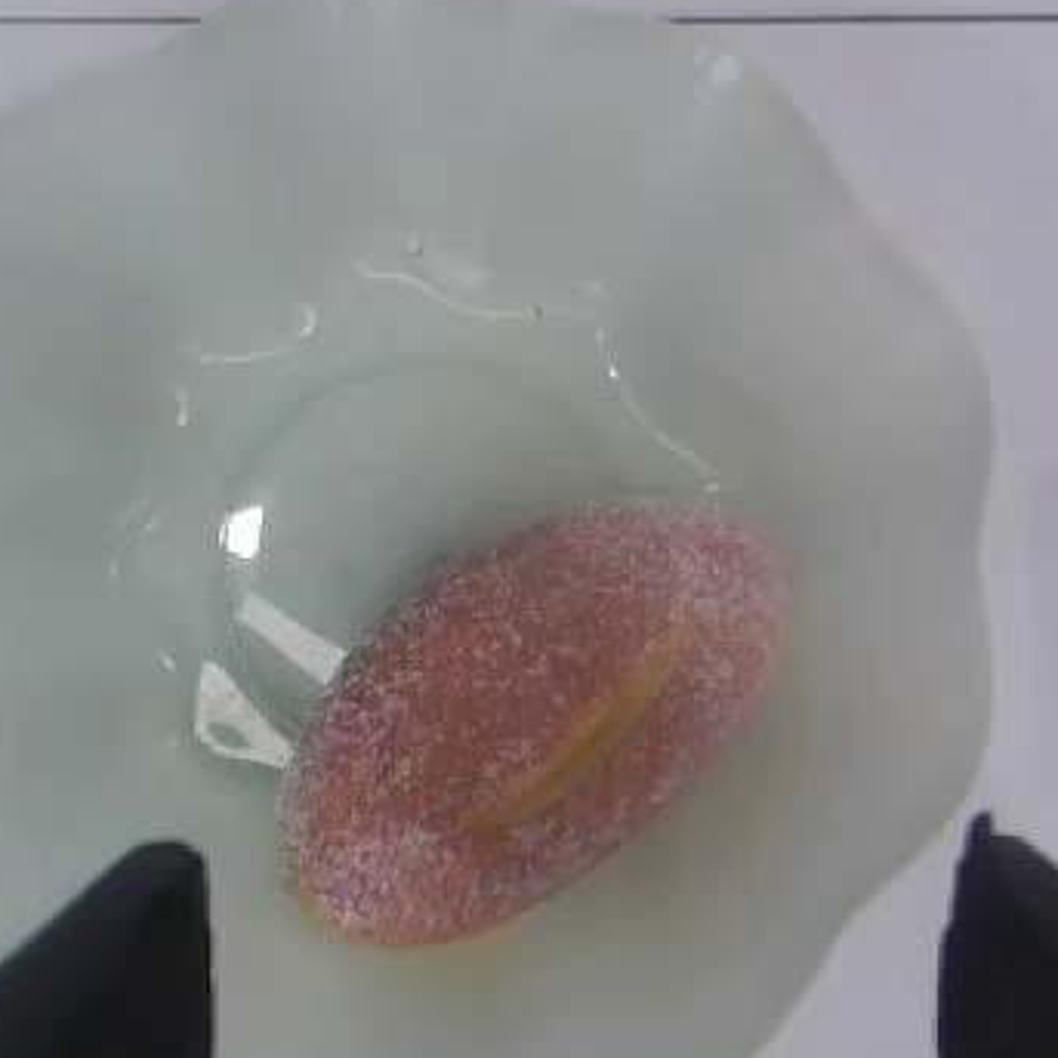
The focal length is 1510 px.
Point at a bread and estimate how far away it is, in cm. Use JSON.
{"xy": [529, 707], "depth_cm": 27.0}
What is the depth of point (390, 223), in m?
0.315
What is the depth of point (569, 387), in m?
0.331
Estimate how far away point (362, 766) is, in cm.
27.4
